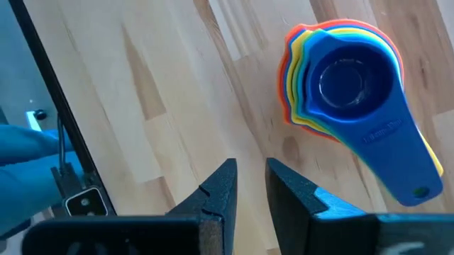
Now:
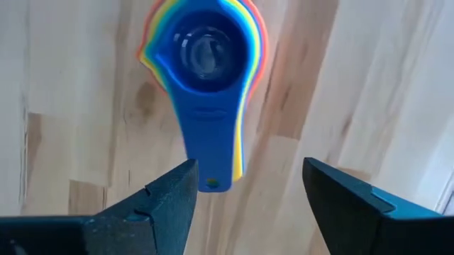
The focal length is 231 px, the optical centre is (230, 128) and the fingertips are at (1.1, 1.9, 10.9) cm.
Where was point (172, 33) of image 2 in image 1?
[311, 85]
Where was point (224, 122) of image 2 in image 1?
[403, 130]
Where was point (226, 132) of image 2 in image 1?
[410, 138]
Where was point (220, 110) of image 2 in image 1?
[392, 121]
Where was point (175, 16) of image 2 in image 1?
[308, 70]
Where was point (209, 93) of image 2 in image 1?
[373, 113]
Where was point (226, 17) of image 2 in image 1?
[352, 45]
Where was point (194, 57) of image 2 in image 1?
[337, 93]
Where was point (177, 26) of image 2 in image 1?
[312, 77]
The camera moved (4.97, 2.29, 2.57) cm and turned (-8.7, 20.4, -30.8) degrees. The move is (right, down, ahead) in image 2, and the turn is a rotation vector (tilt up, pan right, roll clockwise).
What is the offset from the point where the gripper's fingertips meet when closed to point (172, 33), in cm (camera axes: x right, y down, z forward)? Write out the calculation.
Match in image 1: (311, 85)
Lens distortion: small
With the camera's turn undone = (311, 85) rotated by (8.7, -20.4, 30.8) degrees = (249, 78)
Shift in x = 249 − 172 = 77 px
Pixels from centre = 249 − 230 = 19 px
Depth = (focal length × move right − pixels from centre × move ahead) / shift = (231 × 4.97 − 19 × 2.57) / 77 = (1148.07 − 48.83) / 77 = 1099.24 / 77 = 14.3 cm
Right of the camera = (x − centre x) × depth / focal length = (172 − 230) × 14.3 / 231 = -3.6 cm
Down from the camera = (y − centre y) × depth / focal length = (33 − 128) × 14.3 / 231 = -5.9 cm
From the fingertips = (right, down, depth) − fingertips = (-3.6, -5.9, 14.3) − (1.1, 1.9, 10.9) = (-4.7, -7.8, 3.4) cm
Between the fingers? no
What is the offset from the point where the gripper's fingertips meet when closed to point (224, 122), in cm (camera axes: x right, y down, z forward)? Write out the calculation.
Match in image 1: (403, 130)
Lens distortion: small
With the camera's turn undone = (403, 130) rotated by (8.7, -20.4, 30.8) degrees = (288, 153)
Shift in x = 288 − 224 = 64 px
Pixels from centre = 288 − 230 = 58 px
Depth = (focal length × move right − pixels from centre × move ahead) / shift = (231 × 4.97 − 58 × 2.57) / 64 = (1148.07 − 149.06) / 64 = 999.01 / 64 = 15.6 cm
Right of the camera = (x − centre x) × depth / focal length = (224 − 230) × 15.6 / 231 = -0.4 cm
Down from the camera = (y − centre y) × depth / focal length = (122 − 128) × 15.6 / 231 = -0.4 cm
From the fingertips = (right, down, depth) − fingertips = (-0.4, -0.4, 15.6) − (1.1, 1.9, 10.9) = (-1.5, -2.3, 4.7) cm
Between the fingers? no
